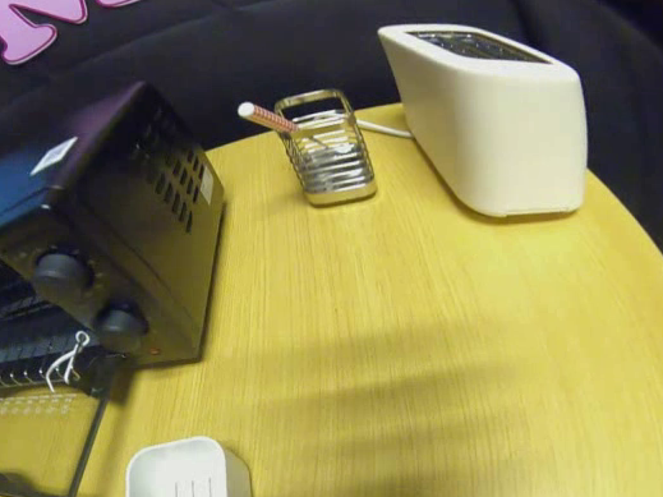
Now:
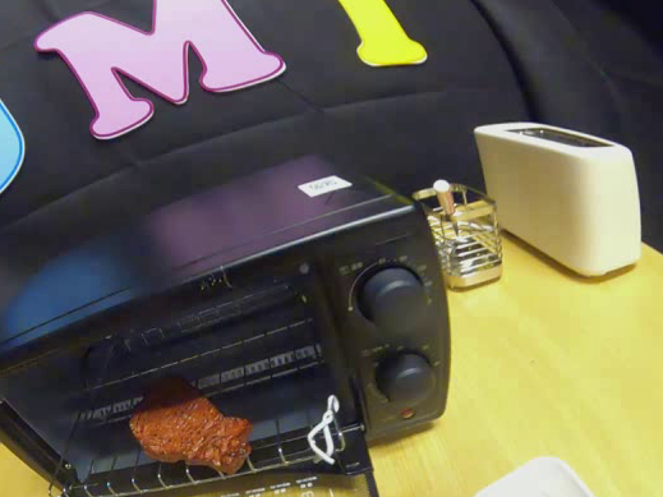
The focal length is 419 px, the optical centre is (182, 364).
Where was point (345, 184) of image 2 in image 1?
[60, 156]
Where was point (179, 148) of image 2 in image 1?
[90, 59]
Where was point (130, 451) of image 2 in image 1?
[0, 352]
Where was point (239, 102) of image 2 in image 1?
[143, 11]
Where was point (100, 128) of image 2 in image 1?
[10, 55]
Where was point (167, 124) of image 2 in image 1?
[74, 41]
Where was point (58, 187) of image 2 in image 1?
out of view
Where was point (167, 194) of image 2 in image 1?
[85, 101]
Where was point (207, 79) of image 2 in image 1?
out of view
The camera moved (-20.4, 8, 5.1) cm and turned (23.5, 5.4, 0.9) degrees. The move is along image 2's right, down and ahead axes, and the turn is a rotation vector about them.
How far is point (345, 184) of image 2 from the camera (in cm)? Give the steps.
In image 1: (60, 156)
Lens distortion: too large to triangulate
Depth: about 22.8 cm
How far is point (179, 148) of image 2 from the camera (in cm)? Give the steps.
In image 1: (90, 59)
Lens distortion: too large to triangulate
Depth: about 59.4 cm
